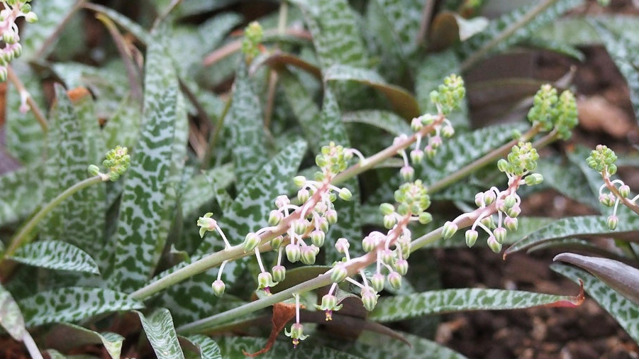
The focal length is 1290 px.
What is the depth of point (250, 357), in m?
0.431
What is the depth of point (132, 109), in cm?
49.1
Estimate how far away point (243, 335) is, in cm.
45.6
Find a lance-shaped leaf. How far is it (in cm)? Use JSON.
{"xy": [464, 302], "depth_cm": 42.4}
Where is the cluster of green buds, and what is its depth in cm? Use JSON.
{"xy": [293, 221], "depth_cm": 36.5}
